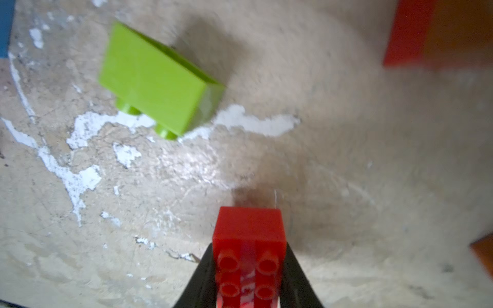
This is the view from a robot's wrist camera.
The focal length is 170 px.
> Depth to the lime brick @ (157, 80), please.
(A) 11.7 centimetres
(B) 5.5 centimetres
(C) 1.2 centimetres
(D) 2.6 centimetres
(B) 5.5 centimetres
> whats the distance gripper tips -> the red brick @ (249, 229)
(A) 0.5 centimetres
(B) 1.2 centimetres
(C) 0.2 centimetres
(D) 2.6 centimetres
(D) 2.6 centimetres
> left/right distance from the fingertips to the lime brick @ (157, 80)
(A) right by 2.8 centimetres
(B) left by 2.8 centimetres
(B) left by 2.8 centimetres
